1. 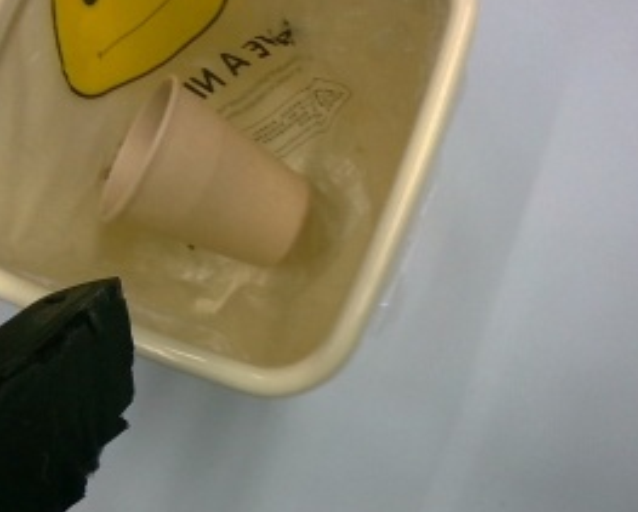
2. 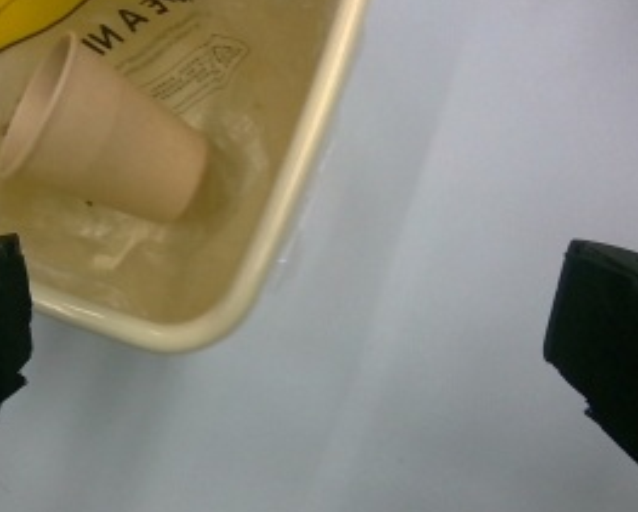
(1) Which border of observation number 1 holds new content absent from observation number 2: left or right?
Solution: left
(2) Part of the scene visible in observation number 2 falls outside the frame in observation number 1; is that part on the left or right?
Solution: right
